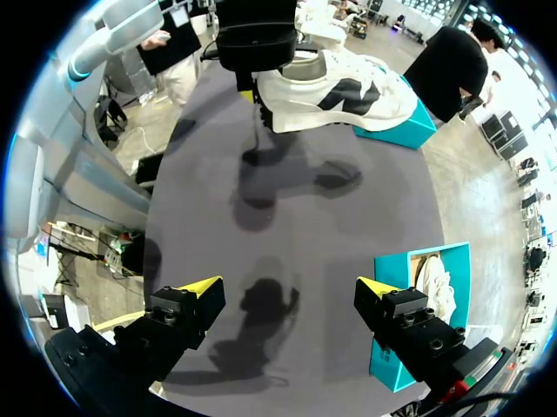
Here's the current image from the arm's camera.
Query: Give me the depth of point (173, 177).
Result: The camera is 45.8 centimetres from point (173, 177).
Query: From the camera's point of view, is point (379, 182) more than 30 centimetres away? Yes or no?
Result: Yes.
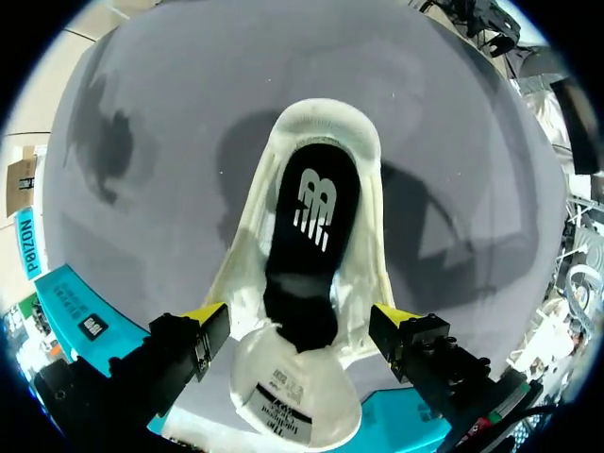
Query: Give me the depth of point (394, 79).
Result: The camera is 15.5 centimetres from point (394, 79).
Query: From the camera's point of view, is point (163, 166) more than 40 centimetres away? Yes or no?
Result: No.
